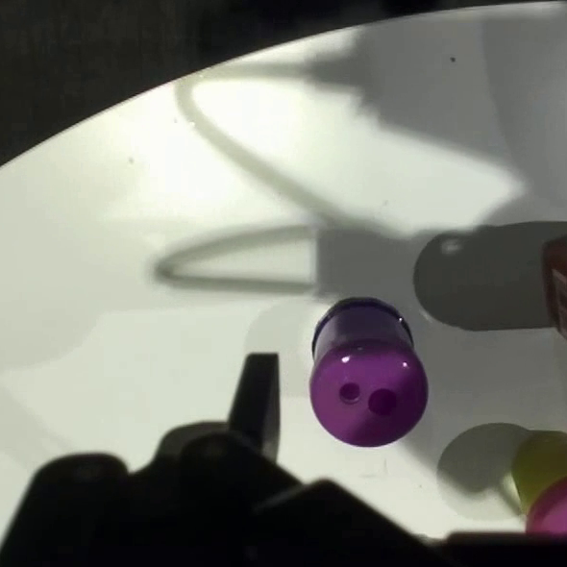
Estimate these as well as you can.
Input: will need to grip the purple pot, how wide is it
Output: Roughly 4.1 cm
Input: Estimate how far from the lens the purple pot is.
Output: Roughly 25.0 cm
